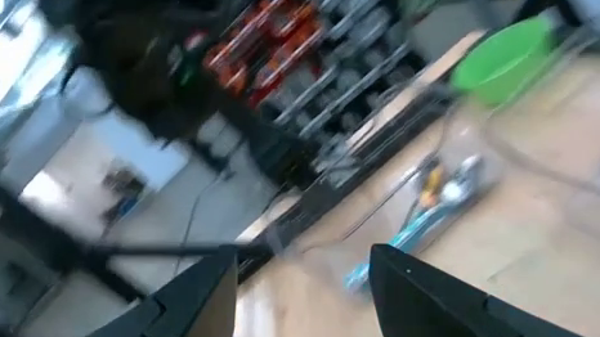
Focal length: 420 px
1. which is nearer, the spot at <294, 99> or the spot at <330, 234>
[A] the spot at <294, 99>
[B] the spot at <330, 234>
[B] the spot at <330, 234>
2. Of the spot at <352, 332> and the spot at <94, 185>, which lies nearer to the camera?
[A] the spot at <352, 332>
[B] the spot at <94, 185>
[A] the spot at <352, 332>
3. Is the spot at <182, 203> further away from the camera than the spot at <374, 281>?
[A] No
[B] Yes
[B] Yes
